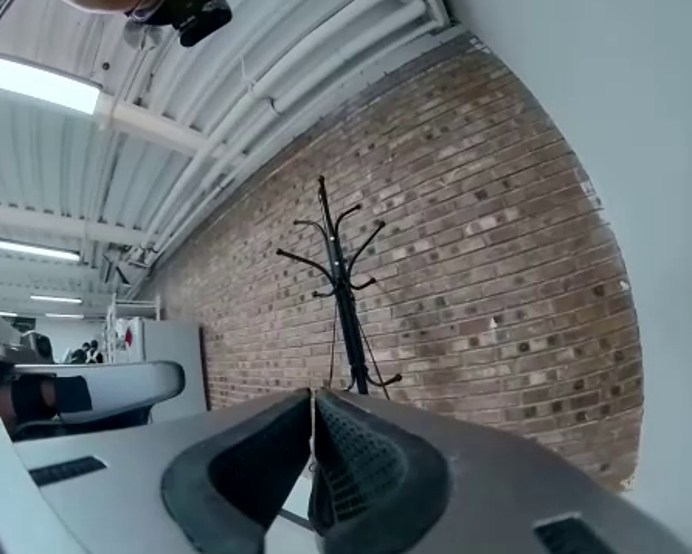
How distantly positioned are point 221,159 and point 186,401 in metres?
1.95

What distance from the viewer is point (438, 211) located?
94.3cm

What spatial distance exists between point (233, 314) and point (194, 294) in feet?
2.58

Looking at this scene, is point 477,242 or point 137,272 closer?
point 477,242

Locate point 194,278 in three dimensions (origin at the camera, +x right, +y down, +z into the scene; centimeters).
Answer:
(-152.9, 2.2, 207.8)

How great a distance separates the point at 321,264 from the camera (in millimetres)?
1231

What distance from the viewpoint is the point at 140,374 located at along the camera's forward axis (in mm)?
99

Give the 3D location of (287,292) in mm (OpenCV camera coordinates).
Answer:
(-340, 93, 1344)

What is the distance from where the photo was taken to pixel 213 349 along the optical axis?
1.75m

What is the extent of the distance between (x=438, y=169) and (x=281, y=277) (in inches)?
40.16

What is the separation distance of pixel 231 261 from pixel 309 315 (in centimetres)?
90.8

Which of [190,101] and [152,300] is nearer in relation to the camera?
[190,101]

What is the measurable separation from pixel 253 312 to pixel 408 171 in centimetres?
126.2

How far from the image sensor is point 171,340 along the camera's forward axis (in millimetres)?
1585

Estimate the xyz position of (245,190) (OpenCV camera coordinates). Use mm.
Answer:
(-805, -716, 1727)

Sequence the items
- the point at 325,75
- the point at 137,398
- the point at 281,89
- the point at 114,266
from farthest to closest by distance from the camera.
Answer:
the point at 114,266, the point at 281,89, the point at 325,75, the point at 137,398

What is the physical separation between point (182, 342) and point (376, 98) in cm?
229.4

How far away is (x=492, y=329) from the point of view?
796mm

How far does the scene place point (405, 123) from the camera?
104.9 cm

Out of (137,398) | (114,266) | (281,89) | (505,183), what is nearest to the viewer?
(137,398)

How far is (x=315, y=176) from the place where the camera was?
1325mm

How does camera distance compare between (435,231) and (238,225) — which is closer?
(435,231)

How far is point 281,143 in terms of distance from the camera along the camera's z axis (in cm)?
150.4
